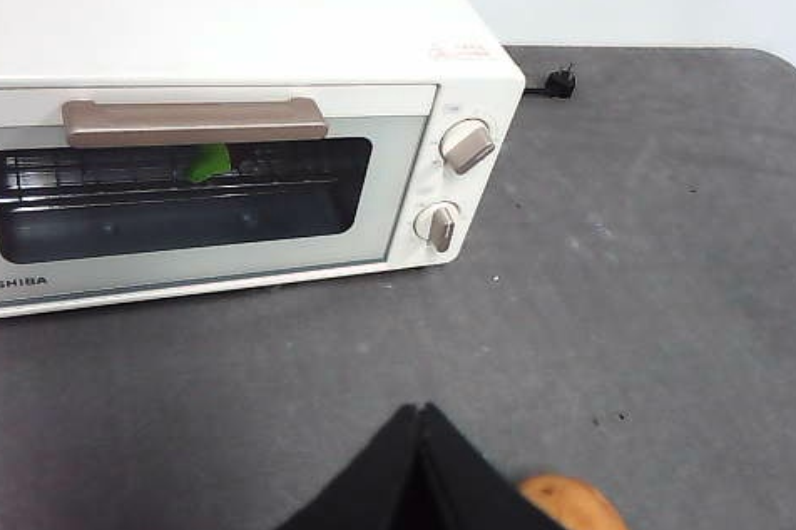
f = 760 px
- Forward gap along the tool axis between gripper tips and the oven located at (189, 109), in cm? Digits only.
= 30.9
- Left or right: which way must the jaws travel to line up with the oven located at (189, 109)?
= left
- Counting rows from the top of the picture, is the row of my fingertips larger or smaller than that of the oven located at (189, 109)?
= larger
